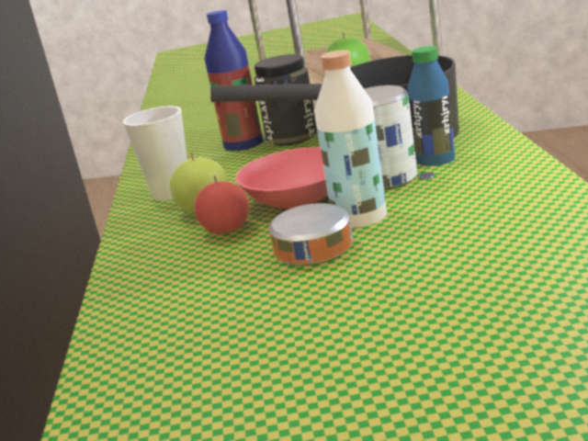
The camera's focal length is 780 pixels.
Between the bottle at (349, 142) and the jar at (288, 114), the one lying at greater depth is the jar.
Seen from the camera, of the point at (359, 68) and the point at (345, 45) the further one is the point at (345, 45).
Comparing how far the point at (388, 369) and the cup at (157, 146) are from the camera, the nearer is the point at (388, 369).
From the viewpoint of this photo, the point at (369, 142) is 0.825 m away.
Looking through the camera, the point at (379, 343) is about 0.642 m away.
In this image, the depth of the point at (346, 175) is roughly 0.831 m.
